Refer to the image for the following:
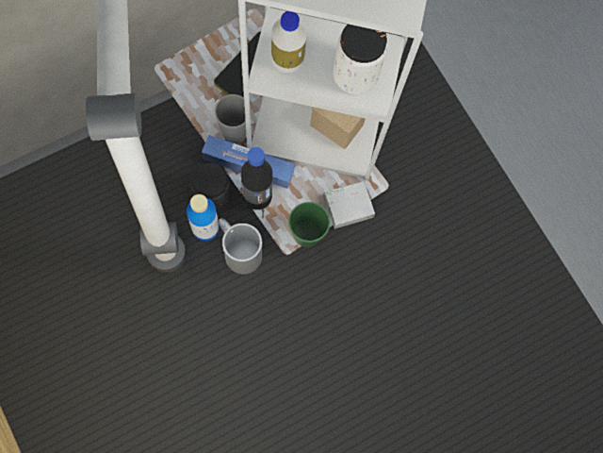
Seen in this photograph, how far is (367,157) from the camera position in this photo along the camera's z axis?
1630 millimetres

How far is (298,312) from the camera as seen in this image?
155.1 cm

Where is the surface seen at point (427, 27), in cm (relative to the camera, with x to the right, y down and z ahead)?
(38.7, -61.0, 243.6)

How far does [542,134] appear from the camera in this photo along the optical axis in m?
2.35

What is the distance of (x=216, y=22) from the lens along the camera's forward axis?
214.5 cm

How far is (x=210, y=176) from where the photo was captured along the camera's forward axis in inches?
59.67

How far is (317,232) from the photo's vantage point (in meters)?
1.59

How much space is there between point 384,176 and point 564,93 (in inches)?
40.33

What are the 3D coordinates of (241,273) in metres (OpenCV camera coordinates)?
(-0.118, 0.092, 1.561)

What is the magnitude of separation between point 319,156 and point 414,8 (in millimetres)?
581

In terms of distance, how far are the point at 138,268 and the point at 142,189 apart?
38.8 cm

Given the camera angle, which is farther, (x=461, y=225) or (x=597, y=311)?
(x=597, y=311)

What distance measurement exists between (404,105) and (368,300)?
0.43 metres

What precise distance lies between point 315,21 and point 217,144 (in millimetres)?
341

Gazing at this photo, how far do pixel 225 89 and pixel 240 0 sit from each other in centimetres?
59.2

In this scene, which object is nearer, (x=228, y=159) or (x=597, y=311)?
(x=228, y=159)

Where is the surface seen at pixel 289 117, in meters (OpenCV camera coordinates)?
(-0.024, -0.226, 1.646)

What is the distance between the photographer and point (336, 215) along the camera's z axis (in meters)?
1.58

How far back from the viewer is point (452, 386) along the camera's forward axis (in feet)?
5.00

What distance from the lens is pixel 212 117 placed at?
1.65 metres
